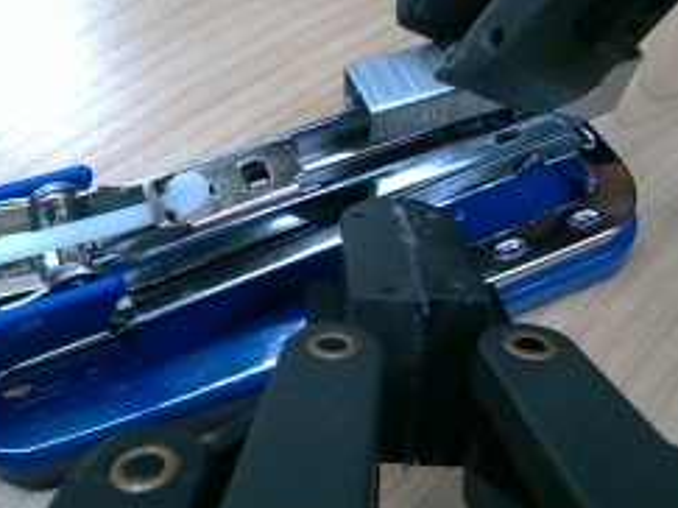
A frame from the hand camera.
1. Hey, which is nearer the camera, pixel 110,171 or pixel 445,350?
pixel 445,350
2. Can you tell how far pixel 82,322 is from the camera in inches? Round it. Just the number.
4
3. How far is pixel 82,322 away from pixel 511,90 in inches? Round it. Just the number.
3
